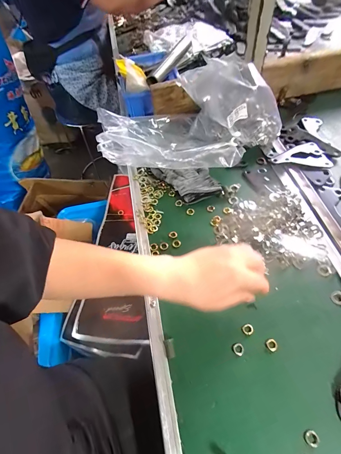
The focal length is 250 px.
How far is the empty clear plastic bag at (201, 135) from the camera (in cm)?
44.7
